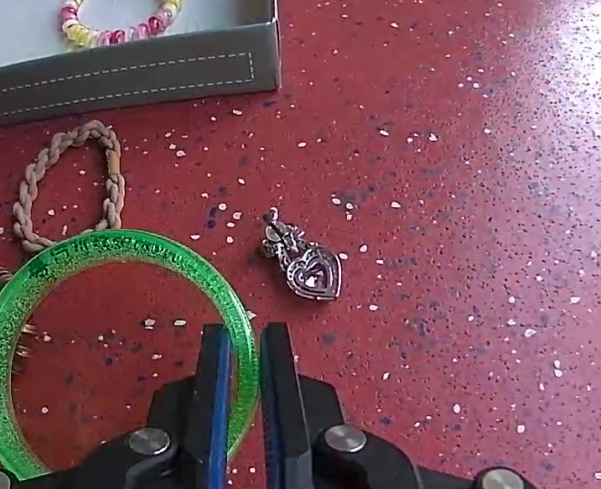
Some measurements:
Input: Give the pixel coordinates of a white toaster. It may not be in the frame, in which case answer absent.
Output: absent
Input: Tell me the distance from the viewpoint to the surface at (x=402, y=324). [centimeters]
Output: About 16.5 cm
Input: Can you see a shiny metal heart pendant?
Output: Yes
